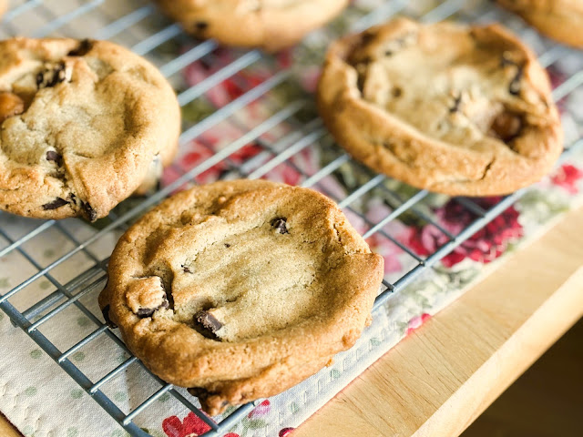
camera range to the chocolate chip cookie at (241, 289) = 11.9 inches
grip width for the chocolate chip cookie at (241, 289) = 3.3 inches
